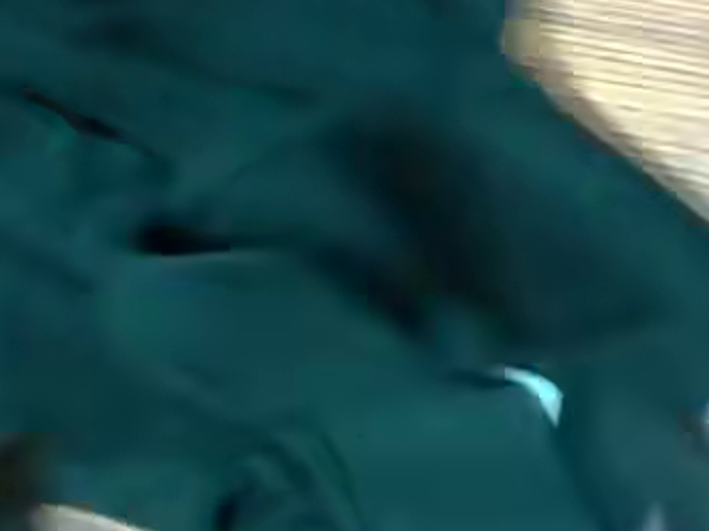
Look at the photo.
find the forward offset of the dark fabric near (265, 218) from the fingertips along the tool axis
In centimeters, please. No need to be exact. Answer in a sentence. Projected onto the approach axis, the distance from the fingertips to the dark fabric near (265, 218) comes to 11 cm.
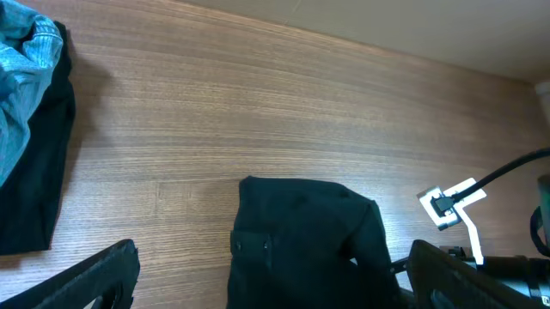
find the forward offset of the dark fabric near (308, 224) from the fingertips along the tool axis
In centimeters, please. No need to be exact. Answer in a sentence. Projected onto the approach axis, the distance from the fingertips to the dark fabric near (308, 224) comes to 23 cm.
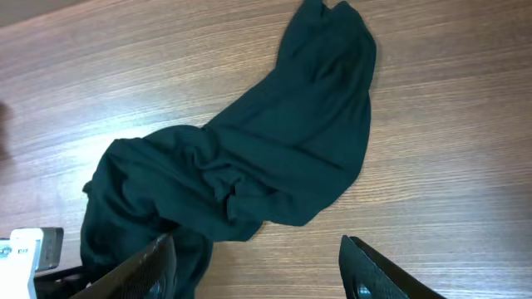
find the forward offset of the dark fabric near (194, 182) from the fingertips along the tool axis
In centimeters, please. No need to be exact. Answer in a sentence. Projected onto the approach axis, the distance from the fingertips to the dark fabric near (194, 182) comes to 23 cm.
